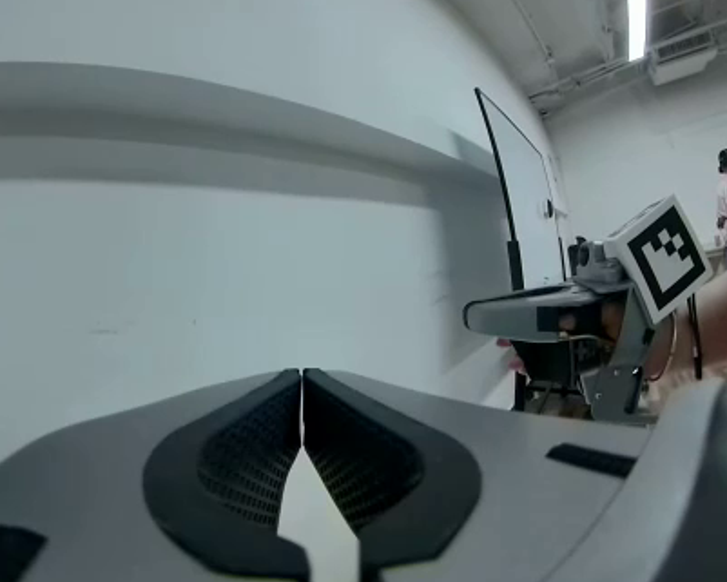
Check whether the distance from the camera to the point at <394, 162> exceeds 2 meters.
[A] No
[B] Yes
A
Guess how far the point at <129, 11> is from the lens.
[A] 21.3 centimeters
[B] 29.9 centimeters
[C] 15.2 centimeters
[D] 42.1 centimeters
A
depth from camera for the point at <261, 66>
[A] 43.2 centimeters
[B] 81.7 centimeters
A
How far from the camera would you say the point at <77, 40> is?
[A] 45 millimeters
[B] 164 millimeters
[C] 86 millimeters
B
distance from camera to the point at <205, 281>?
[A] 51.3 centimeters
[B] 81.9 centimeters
A
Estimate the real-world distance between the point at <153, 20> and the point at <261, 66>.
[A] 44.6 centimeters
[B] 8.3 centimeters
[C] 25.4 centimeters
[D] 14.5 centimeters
C
